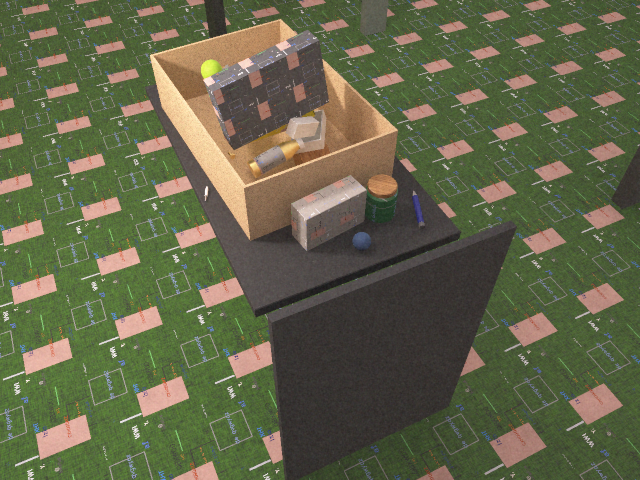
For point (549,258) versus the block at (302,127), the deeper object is point (549,258).
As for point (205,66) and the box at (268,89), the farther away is point (205,66).
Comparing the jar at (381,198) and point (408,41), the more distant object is point (408,41).
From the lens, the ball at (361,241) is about 1.33 meters away.
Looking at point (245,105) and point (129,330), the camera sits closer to point (245,105).
